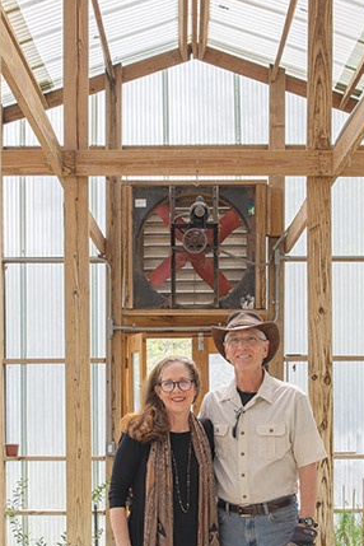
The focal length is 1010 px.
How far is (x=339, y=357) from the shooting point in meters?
9.64

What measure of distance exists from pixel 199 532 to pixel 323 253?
223 centimetres

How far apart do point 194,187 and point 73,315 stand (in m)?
4.05

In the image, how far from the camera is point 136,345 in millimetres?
9609

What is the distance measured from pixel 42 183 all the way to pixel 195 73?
184 cm

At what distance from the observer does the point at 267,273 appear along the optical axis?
31.2 ft

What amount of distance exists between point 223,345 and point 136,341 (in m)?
5.58

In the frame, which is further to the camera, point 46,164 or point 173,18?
point 173,18

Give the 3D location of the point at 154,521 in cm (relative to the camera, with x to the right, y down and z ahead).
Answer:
(-10, 90, 362)

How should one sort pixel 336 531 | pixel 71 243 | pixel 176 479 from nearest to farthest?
pixel 176 479 → pixel 71 243 → pixel 336 531

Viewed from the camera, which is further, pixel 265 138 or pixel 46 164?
pixel 265 138

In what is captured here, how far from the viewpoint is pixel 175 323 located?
31.3ft

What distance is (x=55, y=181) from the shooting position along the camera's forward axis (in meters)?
9.92

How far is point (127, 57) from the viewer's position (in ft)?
32.0

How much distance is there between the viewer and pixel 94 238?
815 cm

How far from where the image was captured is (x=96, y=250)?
959 centimetres

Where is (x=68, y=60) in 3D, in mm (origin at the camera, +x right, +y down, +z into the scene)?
(-654, -1220, 5900)

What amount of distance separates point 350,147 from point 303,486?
6.37ft

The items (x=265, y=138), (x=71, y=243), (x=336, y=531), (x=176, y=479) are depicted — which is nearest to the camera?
(x=176, y=479)

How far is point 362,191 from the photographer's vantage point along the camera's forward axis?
9.84 meters

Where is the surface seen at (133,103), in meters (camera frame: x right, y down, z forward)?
(-0.47, -1.64, 9.91)

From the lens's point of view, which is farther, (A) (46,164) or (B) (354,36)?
(B) (354,36)

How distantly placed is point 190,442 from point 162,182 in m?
6.05
